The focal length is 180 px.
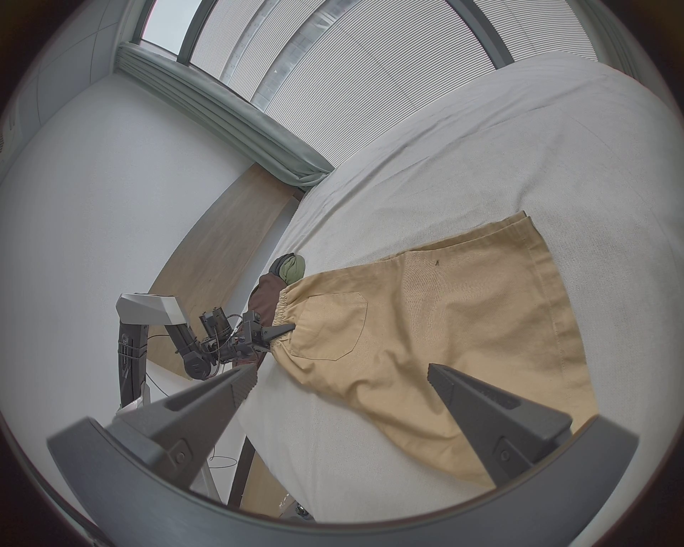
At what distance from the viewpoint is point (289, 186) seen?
134.4 cm

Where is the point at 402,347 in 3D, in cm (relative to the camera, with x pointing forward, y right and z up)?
(20.6, 7.3, -8.7)

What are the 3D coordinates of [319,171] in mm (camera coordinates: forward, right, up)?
(1255, -166, 755)

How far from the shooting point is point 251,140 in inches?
40.86

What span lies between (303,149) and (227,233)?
769mm

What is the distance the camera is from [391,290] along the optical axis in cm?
27.5

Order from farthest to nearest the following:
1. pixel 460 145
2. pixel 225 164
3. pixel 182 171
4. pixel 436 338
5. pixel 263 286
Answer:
pixel 225 164 > pixel 182 171 > pixel 263 286 > pixel 460 145 > pixel 436 338

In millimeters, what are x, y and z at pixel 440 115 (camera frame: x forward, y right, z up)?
(503, 370, 588)

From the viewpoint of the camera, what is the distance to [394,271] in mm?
285

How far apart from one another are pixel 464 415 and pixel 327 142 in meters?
1.469

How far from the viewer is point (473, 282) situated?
0.626 ft

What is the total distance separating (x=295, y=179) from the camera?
1243mm

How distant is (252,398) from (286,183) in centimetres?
139.9

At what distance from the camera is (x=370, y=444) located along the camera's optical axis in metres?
0.171

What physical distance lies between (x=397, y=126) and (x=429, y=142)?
1.805ft

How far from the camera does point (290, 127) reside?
106.4cm

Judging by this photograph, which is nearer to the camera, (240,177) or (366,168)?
(366,168)

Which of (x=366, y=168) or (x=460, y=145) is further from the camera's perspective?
(x=366, y=168)

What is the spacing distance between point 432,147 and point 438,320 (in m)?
0.483

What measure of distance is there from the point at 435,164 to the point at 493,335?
396mm

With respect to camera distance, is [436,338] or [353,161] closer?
[436,338]

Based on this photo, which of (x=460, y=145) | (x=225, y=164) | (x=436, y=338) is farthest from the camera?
(x=225, y=164)

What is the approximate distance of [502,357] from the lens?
131 mm
